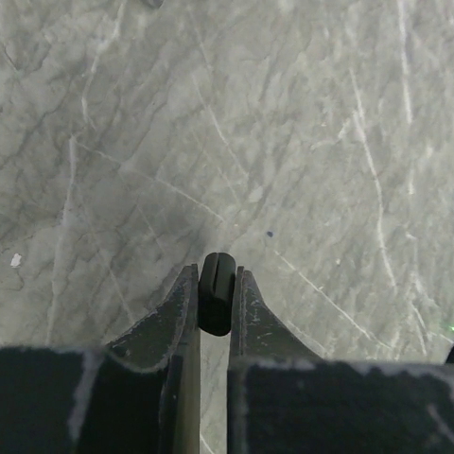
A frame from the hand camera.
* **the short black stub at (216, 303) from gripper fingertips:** 2.9 cm
